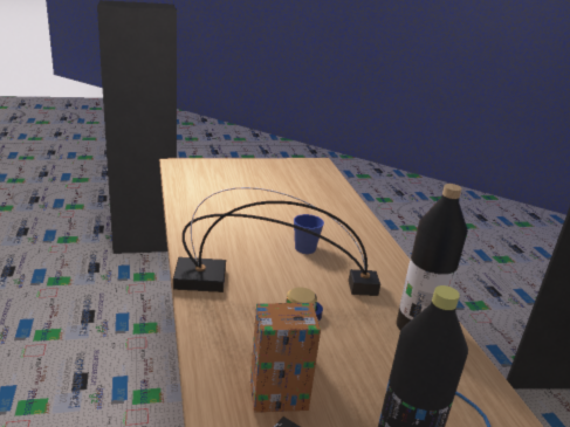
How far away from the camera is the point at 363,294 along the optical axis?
3.998ft

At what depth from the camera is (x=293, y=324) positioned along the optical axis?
33.01 inches

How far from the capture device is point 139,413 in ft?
6.206

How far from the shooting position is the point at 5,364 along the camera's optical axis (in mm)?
2035

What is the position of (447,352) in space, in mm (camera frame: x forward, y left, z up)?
(692, -201, -172)

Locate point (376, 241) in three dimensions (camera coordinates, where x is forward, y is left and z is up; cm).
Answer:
(144.7, -23.5, -7.4)

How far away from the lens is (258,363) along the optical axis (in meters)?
0.848

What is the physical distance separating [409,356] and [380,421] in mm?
144

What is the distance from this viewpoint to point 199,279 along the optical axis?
3.838ft

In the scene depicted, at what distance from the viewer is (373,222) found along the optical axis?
5.058 feet

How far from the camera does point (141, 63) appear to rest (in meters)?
2.396

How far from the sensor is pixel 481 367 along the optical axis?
1.045 m

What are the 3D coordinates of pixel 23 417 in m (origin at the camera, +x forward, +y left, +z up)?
(1.829, 0.875, -0.684)
